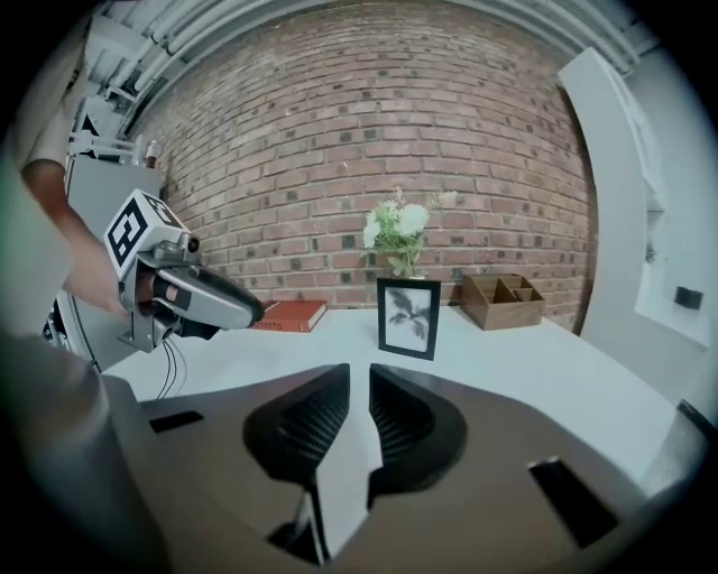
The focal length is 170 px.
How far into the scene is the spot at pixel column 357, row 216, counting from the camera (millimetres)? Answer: 512
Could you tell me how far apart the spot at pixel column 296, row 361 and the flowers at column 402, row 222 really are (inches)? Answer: 14.9
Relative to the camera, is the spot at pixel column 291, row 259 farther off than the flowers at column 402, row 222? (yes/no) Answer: Yes.
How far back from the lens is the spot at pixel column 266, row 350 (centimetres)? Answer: 35.0
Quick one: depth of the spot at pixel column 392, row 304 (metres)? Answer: 0.308
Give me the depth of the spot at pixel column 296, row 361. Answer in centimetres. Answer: 31.2
